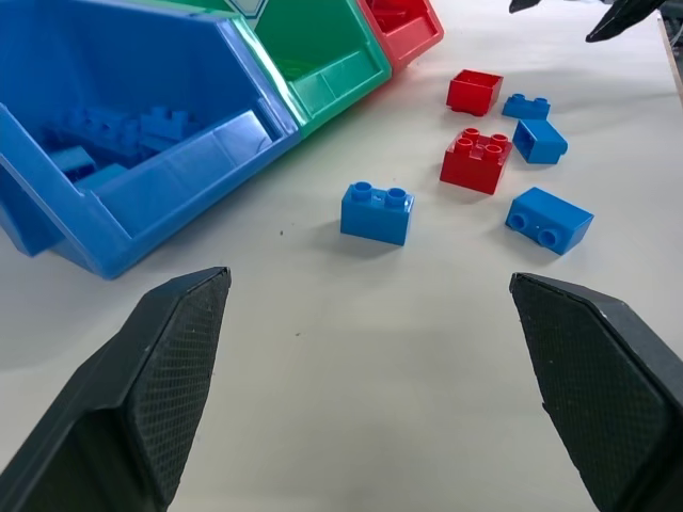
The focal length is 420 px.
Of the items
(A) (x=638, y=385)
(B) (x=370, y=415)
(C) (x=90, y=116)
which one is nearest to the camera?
(A) (x=638, y=385)

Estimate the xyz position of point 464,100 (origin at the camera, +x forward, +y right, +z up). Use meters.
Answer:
(0.312, 0.092, 0.118)

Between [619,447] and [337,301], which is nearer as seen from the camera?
[619,447]

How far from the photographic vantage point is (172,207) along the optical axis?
164 mm

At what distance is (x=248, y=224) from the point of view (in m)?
0.210

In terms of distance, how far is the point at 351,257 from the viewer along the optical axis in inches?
7.62

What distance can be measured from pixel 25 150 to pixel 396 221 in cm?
14.7

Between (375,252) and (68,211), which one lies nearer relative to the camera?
(68,211)

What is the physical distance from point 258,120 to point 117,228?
0.085 m

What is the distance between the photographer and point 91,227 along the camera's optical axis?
15.4 cm

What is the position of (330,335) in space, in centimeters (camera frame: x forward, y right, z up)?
(15.9, -0.4, -2.9)

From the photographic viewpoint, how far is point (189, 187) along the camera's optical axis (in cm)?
17.0

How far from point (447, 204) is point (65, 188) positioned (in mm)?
175

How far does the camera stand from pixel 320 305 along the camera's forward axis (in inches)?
6.72

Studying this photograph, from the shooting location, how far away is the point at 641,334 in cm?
6.7

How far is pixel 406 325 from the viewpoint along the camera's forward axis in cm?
16.2

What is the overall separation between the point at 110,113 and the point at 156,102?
33 millimetres

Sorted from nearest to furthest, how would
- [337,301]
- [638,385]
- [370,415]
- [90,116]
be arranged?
[638,385], [370,415], [337,301], [90,116]

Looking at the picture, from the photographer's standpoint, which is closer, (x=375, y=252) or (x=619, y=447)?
(x=619, y=447)

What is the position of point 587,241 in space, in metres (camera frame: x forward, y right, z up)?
(0.204, 0.121, 0.008)

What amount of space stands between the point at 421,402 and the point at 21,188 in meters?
0.170

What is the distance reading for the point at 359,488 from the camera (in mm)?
114

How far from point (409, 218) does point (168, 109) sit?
14.9cm
